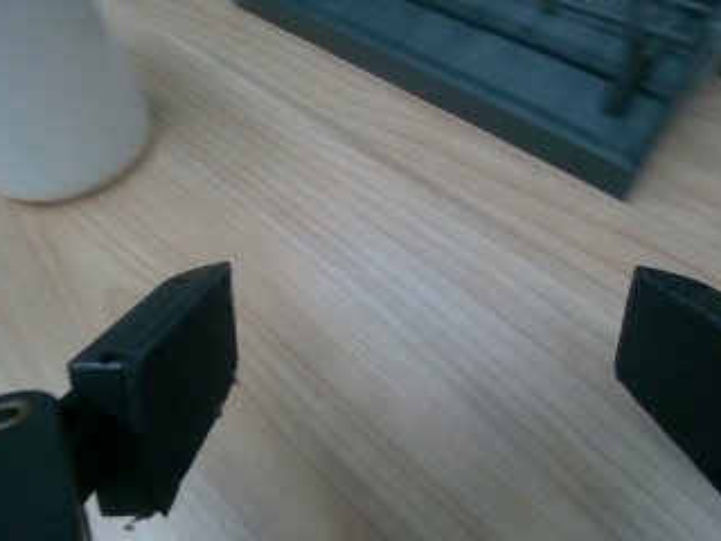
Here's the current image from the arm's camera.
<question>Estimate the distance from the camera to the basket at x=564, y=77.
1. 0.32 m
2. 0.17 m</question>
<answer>2</answer>
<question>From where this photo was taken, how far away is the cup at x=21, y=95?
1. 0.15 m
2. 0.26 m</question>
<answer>1</answer>
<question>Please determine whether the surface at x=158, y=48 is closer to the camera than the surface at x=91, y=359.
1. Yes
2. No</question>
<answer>2</answer>
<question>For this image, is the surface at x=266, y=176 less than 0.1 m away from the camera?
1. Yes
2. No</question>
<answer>2</answer>
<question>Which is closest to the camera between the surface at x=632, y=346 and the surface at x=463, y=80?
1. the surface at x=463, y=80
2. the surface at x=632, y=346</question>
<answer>2</answer>
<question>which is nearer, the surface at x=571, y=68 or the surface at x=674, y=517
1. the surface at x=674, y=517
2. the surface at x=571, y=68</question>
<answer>1</answer>
